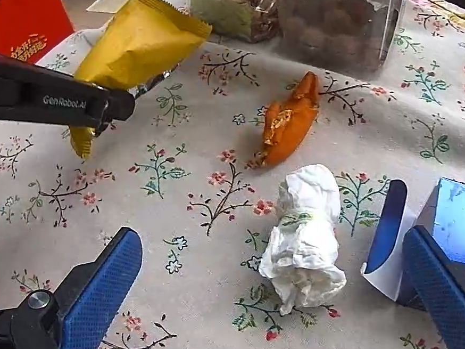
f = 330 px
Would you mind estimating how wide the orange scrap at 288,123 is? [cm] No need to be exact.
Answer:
I'd say 3cm.
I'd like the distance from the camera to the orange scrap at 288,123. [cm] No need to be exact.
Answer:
Around 20cm.
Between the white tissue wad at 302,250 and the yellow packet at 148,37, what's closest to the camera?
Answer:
Going with the white tissue wad.
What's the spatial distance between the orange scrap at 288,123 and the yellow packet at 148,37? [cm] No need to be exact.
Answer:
Around 10cm, point to point.
